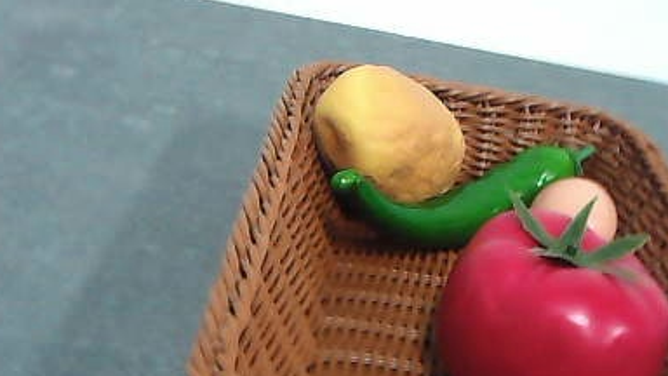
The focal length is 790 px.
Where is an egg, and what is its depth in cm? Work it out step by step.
Location: (567, 194)
Edge pixels: (546, 188), (617, 217)
Apparent size = sqrt((617 - 546)^2 + (217 - 188)^2) = 77 px
Actual size: about 3.6 cm
Depth = focal length * actual size / apparent size = 790 * 3.6 / 77 = 36.9 cm
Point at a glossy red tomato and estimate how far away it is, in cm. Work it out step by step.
Location: (552, 347)
Edge pixels: (442, 295), (659, 374)
Apparent size = sqrt((659 - 442)^2 + (374 - 295)^2) = 231 px
Actual size: about 7.7 cm
Depth = focal length * actual size / apparent size = 790 * 7.7 / 231 = 26.3 cm
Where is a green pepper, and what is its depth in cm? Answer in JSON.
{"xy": [447, 220], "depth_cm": 37.3}
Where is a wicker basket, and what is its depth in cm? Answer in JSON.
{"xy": [313, 361], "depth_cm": 30.5}
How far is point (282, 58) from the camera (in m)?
0.604
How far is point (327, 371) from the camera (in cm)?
30.1
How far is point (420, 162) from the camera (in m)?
0.363
